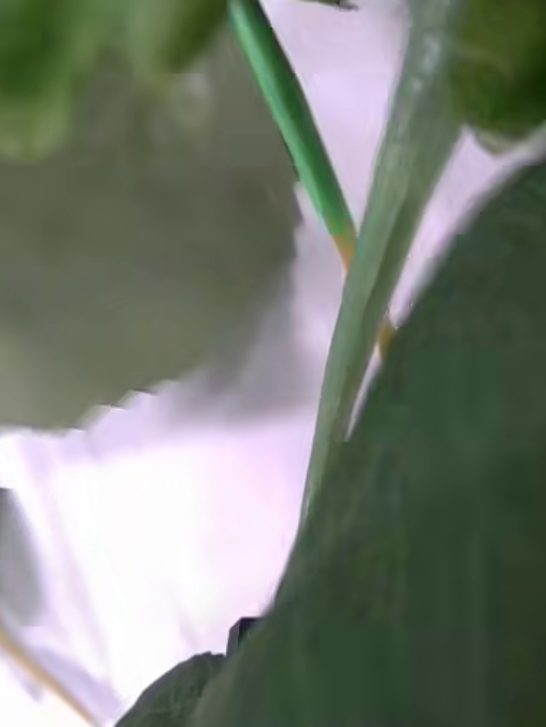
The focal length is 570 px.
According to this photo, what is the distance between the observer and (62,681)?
235 mm

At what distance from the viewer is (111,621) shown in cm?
19.4

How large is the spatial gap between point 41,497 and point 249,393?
10.4cm

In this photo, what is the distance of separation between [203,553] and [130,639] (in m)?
0.063

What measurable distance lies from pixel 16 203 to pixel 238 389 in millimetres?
57

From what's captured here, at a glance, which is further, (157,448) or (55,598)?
(55,598)

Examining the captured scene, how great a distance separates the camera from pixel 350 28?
86 mm

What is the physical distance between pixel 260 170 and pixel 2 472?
15.1cm

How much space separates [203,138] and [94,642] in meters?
0.183

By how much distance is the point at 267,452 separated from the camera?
128mm

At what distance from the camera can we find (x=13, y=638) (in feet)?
0.807

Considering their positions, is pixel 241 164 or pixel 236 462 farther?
pixel 236 462

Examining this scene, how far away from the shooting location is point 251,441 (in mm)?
129

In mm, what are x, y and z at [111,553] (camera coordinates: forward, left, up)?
(178, 50, -59)

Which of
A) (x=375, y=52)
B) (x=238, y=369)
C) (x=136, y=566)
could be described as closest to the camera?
(x=375, y=52)

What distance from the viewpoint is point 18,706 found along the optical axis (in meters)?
0.273

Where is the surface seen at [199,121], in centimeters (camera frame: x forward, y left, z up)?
(10.2, 1.3, 4.4)

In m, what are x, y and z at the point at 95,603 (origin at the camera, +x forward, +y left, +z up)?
(0.196, 0.060, -0.082)

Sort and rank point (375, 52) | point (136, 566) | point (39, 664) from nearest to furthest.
point (375, 52)
point (136, 566)
point (39, 664)

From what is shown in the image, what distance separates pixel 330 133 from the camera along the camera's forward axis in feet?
0.306

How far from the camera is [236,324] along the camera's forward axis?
124mm

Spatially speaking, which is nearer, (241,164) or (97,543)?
(241,164)
